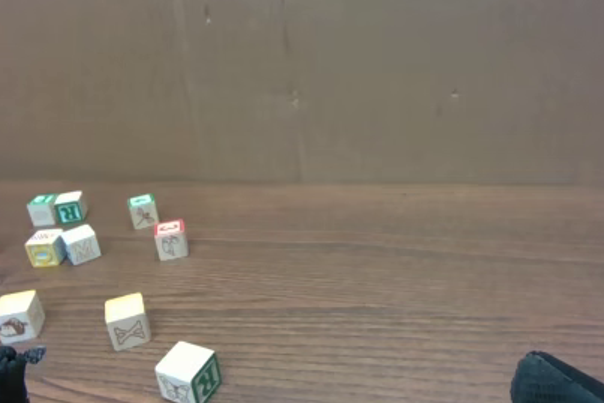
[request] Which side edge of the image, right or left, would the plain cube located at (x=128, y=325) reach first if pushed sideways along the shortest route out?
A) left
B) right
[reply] A
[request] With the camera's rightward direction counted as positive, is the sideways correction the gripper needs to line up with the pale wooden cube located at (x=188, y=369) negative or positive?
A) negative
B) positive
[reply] A
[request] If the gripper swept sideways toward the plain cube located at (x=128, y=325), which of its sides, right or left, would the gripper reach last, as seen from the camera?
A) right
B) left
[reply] B
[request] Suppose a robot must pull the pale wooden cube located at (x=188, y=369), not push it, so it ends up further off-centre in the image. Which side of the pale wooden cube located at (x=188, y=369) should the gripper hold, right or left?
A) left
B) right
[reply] A
